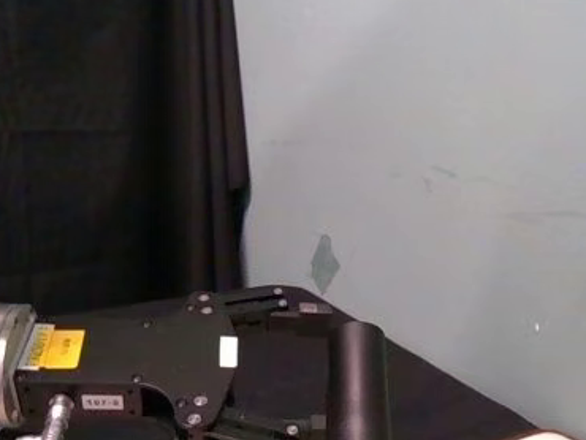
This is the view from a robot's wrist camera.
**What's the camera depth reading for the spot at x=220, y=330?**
Approximately 12.3 inches

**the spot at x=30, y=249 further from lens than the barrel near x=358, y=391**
Yes

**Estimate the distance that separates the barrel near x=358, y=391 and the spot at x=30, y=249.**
Approximately 31.2 inches

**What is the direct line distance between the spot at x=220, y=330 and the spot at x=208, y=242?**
Approximately 26.4 inches

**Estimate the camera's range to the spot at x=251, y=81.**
Approximately 36.3 inches

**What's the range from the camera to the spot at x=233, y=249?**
Approximately 39.3 inches

